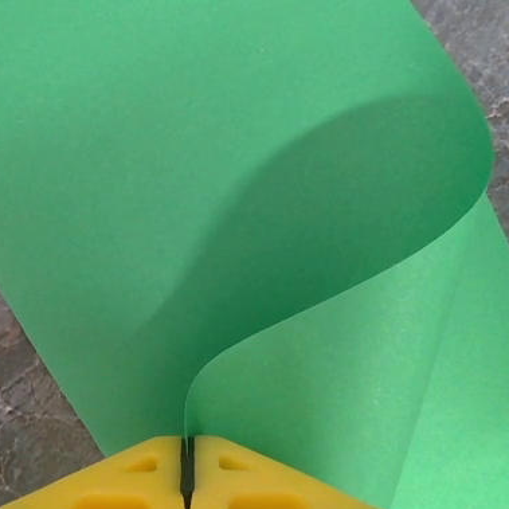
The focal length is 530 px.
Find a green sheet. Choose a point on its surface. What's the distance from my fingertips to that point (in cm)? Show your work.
Where the fingertips would meet: at (186, 465), depth ≈ 9.4 cm
Green sheet: at (208, 160), depth ≈ 9.8 cm
Ahead = object depth - fingertip depth = 9.8 - 9.4 = 0.4 cm
Right of the fingertips ≈ 0.4 cm
Down from the fingertips ≈ -5.5 cm
Total distance = √(ahead² + right² + down²) = √(0.4² + 0.4² + (-5.5)²) = 5.5 cm
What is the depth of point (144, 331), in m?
0.099
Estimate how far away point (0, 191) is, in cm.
9.2
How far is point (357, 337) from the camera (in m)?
0.100
